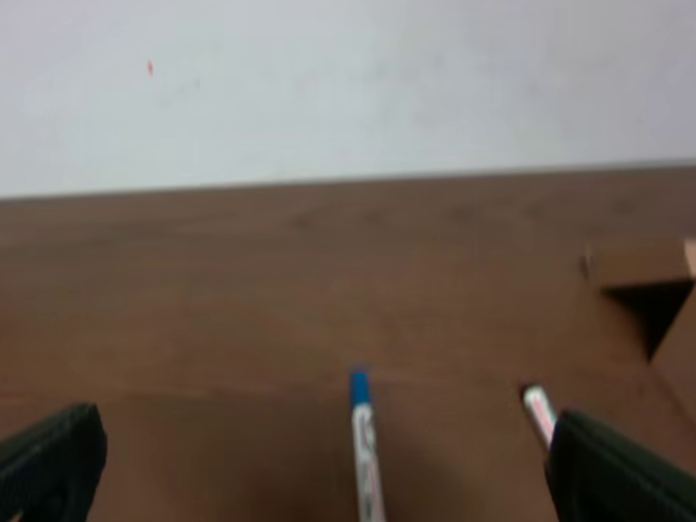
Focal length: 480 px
Question: Between the surface at (530,253) and the surface at (105,209), what's the distance? Roughly is fine. Spell it out.
Answer: five hundred fifty-five millimetres

Question: What's the depth to the surface at (392,137)? Roughly is fine. Spell it out.
Answer: six hundred forty-two millimetres

Question: I want the one farther from the camera, the surface at (677,494) or the surface at (105,209).
Answer: the surface at (105,209)

Question: Give the 3D distance separating the surface at (392,137) and the surface at (583,209). Roughly is fine. Spell it out.
Answer: two hundred fifty-five millimetres

Question: Estimate the real-world distance between the surface at (403,347) and the surface at (203,440). Roughly is fine. Spell it out.
Answer: one hundred ninety millimetres

Question: Say whether the surface at (583,209) is located less than 310 millimetres from the camera that shot this. Reply YES or NO.
Answer: NO

